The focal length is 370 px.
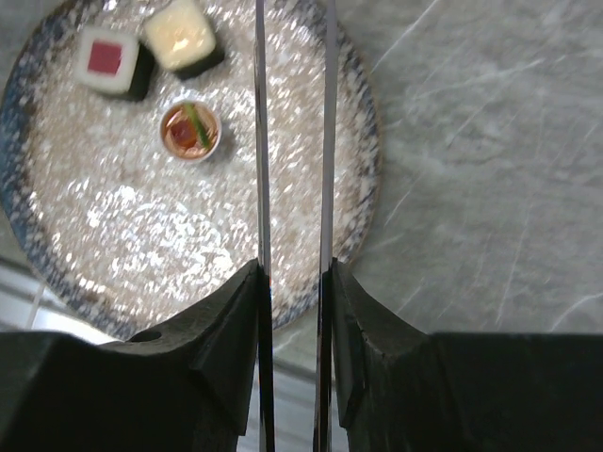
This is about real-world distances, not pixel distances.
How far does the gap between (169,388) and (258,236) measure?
216 mm

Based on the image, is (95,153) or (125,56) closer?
(125,56)

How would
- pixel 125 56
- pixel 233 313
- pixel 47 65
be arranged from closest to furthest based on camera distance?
pixel 233 313 → pixel 125 56 → pixel 47 65

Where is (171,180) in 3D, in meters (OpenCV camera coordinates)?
(-0.100, -0.032, 0.267)

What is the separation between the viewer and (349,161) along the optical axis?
254 millimetres

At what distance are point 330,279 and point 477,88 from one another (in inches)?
8.24

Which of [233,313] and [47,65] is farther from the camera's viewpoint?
[47,65]

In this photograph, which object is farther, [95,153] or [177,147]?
[95,153]

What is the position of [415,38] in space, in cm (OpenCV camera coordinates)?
(7.5, -13.2, 26.1)

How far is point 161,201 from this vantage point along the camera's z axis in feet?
0.880

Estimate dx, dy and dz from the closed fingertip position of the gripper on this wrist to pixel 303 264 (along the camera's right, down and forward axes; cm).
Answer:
(0.2, 1.0, 11.1)

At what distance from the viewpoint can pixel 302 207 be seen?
0.261 m

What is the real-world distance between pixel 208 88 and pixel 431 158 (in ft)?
0.545

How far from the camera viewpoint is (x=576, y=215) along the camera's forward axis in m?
0.258

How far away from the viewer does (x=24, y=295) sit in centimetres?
28.5

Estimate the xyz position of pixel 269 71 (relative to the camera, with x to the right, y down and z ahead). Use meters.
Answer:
(-0.027, -0.107, 0.260)

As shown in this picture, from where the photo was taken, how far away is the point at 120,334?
0.259 metres

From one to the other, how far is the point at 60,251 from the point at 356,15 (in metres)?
0.275

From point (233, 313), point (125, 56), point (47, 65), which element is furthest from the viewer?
point (47, 65)

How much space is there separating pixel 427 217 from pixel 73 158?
262 mm

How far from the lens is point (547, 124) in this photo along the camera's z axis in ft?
0.843

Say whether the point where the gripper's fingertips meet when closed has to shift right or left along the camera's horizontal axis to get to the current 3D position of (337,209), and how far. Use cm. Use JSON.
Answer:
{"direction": "right", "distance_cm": 2.5}

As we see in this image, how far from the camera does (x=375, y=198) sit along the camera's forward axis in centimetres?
24.4

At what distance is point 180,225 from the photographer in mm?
268

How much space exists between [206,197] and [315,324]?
0.121m

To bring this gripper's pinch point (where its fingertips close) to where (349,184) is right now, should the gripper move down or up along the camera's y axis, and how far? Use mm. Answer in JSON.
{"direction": "up", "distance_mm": 46}

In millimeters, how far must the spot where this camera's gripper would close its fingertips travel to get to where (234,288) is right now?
41
